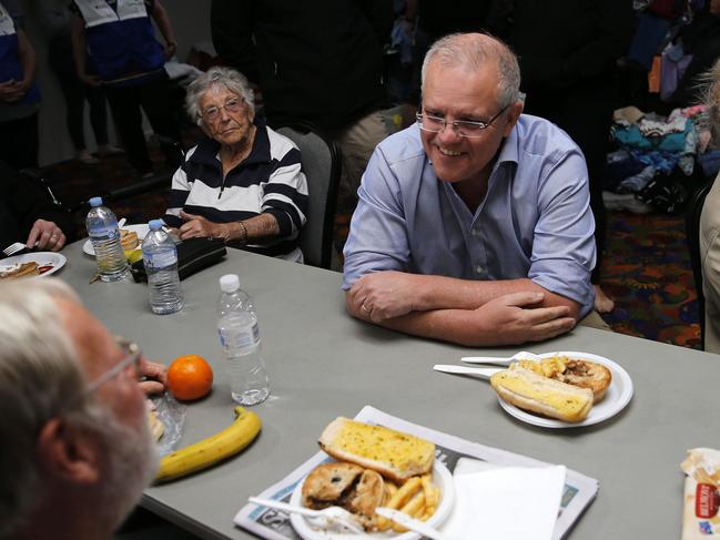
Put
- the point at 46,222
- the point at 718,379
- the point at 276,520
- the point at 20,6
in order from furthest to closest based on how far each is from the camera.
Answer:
the point at 20,6
the point at 46,222
the point at 718,379
the point at 276,520

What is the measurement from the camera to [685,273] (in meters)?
3.67

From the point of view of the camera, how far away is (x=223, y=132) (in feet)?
8.58

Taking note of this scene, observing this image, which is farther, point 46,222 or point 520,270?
point 46,222

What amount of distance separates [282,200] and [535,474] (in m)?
1.57

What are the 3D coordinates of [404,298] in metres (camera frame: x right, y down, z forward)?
(0.10, 0.07, 1.60)

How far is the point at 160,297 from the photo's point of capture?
190 centimetres

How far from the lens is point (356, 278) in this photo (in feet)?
5.82

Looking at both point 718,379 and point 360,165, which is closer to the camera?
point 718,379

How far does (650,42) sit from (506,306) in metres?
4.09

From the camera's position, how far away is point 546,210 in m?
1.78

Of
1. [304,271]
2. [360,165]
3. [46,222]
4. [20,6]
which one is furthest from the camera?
[20,6]

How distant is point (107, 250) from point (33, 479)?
149 centimetres

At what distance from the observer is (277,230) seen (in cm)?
247

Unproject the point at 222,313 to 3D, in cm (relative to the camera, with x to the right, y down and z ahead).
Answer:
(-32, 10, 162)

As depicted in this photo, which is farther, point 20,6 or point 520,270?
point 20,6

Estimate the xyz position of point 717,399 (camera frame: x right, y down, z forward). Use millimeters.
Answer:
(668, 243, 1319)

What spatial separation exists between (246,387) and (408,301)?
1.34 feet

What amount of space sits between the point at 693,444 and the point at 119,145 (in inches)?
267

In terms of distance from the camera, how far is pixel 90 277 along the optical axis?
2.14m

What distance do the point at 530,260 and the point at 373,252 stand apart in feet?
1.36

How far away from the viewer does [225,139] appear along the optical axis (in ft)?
8.57

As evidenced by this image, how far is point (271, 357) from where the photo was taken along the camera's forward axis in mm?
1598
